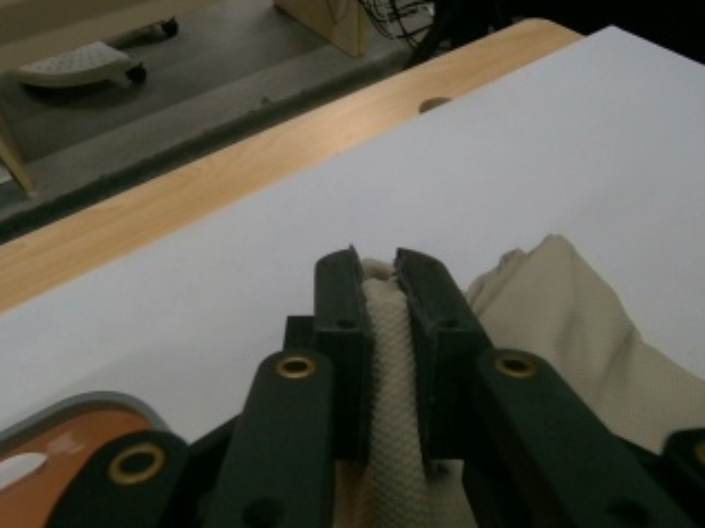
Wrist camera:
Q1. I need the depth offset of pixel (166, 153) relative to pixel (38, 286), please.
A1. 1003 millimetres

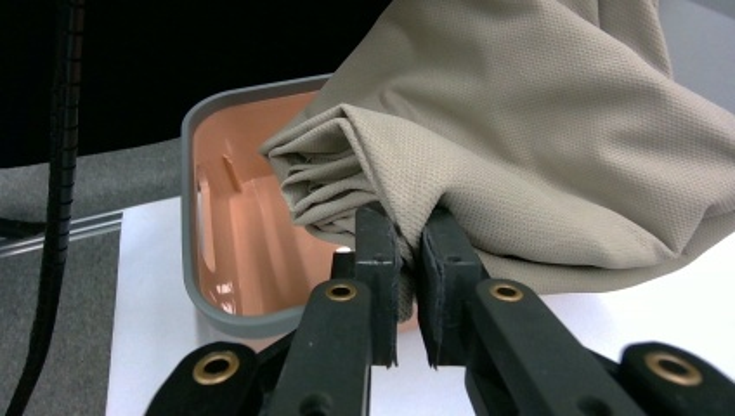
Q2. I need the depth offset of pixel (319, 248) relative to pixel (198, 189), please.
A2. 46 millimetres

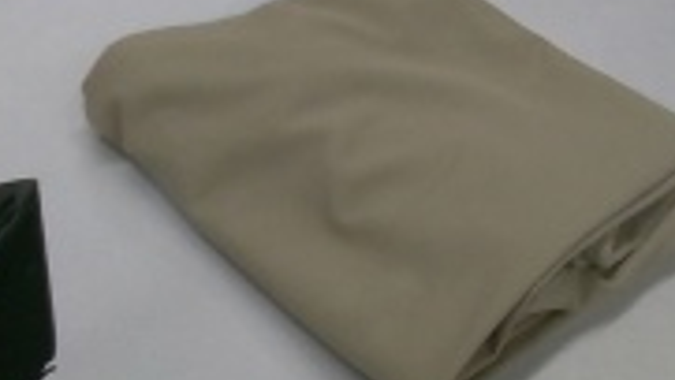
Q3. I need the depth offset of pixel (594, 57) relative to pixel (509, 340), please.
A3. 107 millimetres

